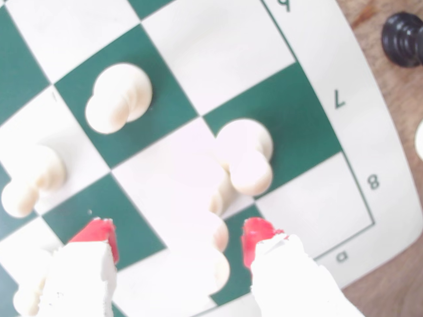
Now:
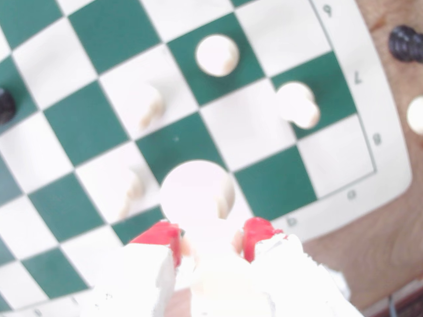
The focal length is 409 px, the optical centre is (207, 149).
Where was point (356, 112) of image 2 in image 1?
[340, 150]
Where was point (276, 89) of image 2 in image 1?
[215, 131]
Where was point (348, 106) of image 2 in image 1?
[328, 142]
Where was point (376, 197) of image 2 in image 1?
[377, 254]
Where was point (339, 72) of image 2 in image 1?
[310, 93]
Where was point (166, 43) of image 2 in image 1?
[55, 85]
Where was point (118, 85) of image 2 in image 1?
[10, 148]
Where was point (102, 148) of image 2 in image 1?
[9, 224]
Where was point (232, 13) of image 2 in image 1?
[139, 26]
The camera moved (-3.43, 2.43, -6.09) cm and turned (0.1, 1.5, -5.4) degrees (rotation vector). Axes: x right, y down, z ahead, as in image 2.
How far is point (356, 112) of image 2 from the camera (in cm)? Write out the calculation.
Same point in image 1: (340, 150)
Lens distortion: too large to triangulate
Estimated depth ≈ 20.4 cm
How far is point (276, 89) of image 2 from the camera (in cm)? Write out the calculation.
Same point in image 1: (215, 131)
Lens distortion: small
Corrected for the turn = (215, 131) rotated by (-0.1, -1.5, 5.4) degrees = (206, 132)
Disparity in x = 206 - 276 = -70 px
Pixels from centre = 206 - 207 = -1 px
Depth = (focal length * move right - pixels from centre * move ahead) / disparity = (409 * (-3.43) - (-1) * (-6.09)) / (-70) = (-1402.87 - 6.09) / (-70) = -1408.96 / (-70) = 20.1 cm
